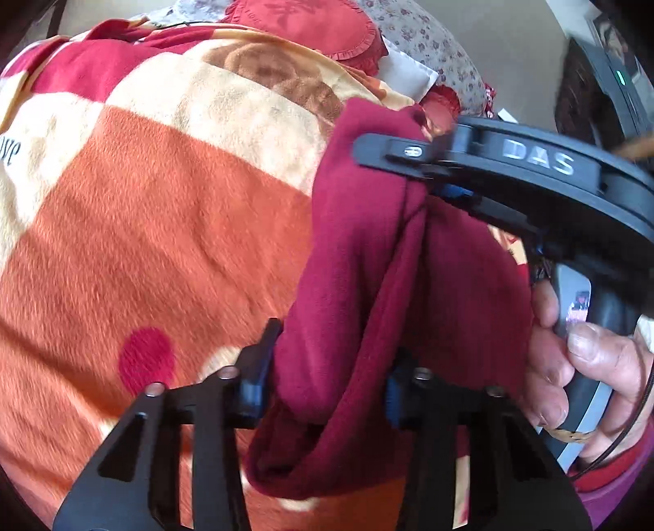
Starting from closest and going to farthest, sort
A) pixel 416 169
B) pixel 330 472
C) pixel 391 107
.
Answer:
1. pixel 330 472
2. pixel 416 169
3. pixel 391 107

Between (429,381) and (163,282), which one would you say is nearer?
(429,381)

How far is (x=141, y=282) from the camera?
9.6cm

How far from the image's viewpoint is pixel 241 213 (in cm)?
13.9

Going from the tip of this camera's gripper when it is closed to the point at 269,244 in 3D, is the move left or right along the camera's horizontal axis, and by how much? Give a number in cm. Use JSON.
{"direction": "left", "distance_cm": 3.2}

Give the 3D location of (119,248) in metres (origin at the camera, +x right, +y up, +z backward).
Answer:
(-0.099, 0.009, -0.092)

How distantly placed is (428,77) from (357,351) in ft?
2.915

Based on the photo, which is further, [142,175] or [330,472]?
[142,175]

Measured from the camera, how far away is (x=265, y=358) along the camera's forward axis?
89 millimetres

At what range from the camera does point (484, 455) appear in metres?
0.045

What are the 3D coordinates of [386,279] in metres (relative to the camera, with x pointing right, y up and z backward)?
(0.026, -0.005, -0.101)

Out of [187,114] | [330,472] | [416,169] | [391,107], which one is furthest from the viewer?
[391,107]

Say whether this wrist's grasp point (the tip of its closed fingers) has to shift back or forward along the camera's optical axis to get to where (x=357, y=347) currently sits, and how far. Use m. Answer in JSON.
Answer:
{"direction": "back", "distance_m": 0.038}

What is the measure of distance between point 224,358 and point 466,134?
0.141 metres

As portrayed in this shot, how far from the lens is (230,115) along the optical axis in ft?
0.451

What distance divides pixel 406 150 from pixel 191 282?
119 millimetres

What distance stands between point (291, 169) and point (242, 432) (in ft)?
0.510

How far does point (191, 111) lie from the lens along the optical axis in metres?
0.125

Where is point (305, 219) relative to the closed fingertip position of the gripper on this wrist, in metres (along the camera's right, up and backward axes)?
(-0.011, 0.066, -0.030)

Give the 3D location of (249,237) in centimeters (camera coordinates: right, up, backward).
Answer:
(-4.3, 1.7, -13.9)

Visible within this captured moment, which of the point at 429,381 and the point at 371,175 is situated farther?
the point at 371,175

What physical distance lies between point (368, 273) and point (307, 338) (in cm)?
3.6

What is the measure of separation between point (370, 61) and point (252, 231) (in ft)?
1.932

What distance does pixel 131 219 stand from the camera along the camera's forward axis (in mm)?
100

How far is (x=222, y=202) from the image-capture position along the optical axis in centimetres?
13.4

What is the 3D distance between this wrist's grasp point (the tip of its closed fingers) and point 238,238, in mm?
70

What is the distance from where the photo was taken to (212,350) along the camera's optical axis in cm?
10.6
